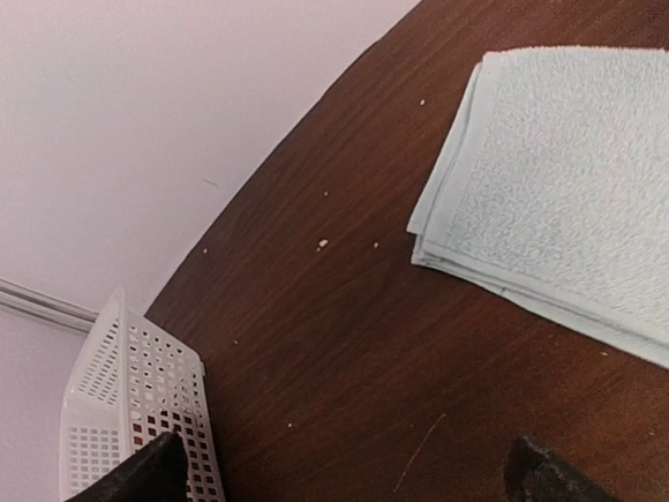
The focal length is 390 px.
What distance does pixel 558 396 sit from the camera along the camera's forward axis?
0.15 m

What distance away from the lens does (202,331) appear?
1.309ft

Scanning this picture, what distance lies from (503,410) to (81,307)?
592mm

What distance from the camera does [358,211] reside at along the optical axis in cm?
29.5

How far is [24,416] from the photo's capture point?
1.212ft

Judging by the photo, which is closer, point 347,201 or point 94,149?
point 347,201

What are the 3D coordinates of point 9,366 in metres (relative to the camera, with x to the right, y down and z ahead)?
(-0.454, 0.156, 0.395)

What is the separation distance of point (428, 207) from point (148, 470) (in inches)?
8.34

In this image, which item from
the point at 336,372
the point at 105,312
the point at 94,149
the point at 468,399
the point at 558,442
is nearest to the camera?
the point at 558,442

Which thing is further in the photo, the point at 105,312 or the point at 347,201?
the point at 105,312

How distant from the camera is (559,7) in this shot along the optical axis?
0.729 feet

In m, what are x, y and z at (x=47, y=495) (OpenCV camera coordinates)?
(-0.356, 0.297, 0.322)

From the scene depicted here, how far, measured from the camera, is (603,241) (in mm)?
156

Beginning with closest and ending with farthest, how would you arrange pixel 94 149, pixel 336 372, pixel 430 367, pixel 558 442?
pixel 558 442 < pixel 430 367 < pixel 336 372 < pixel 94 149

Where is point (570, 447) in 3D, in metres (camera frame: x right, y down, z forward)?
(0.107, 0.088, 0.138)

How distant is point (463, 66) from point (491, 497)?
293mm

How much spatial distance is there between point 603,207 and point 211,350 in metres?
0.36

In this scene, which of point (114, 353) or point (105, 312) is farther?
point (114, 353)

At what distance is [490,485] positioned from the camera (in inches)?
6.13

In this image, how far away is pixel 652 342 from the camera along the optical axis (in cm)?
12.8

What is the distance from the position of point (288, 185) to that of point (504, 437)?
0.29 metres

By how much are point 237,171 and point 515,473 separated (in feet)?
1.39

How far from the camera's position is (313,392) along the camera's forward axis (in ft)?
0.85
